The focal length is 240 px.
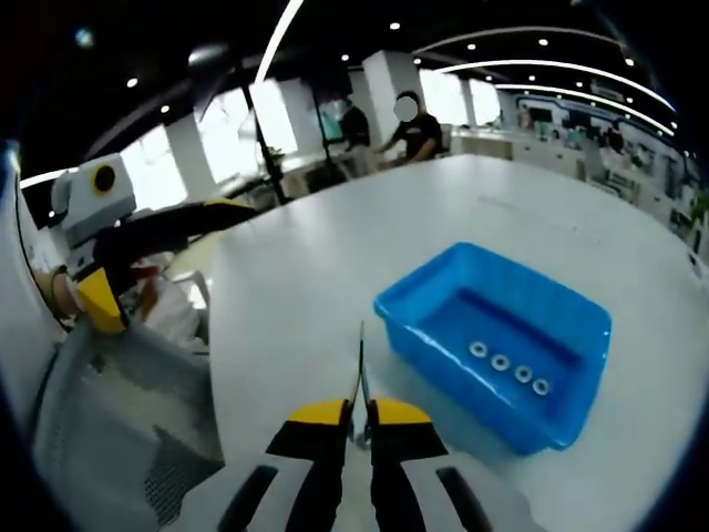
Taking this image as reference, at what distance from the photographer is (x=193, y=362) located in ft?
0.679

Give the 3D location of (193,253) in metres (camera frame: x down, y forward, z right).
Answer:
(-0.475, 3.019, -2.588)

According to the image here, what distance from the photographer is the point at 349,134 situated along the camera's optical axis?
1.671m

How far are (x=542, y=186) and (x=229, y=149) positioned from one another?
4128 mm

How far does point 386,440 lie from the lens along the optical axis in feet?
0.219

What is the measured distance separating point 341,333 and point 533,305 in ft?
0.614

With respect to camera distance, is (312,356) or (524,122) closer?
(312,356)

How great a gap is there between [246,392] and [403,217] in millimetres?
381

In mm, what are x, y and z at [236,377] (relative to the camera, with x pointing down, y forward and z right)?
(96, 203, -124)

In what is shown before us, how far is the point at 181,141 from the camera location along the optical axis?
8.127 ft

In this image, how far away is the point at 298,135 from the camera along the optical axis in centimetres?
337.9

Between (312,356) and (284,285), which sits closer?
(312,356)

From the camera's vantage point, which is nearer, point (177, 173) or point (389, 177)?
point (389, 177)

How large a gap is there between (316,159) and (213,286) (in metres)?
2.105

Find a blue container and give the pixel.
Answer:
[582, 321]

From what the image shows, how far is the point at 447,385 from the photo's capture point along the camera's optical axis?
0.486 ft

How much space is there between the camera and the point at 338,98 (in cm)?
135.7

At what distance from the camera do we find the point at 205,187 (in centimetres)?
310.8
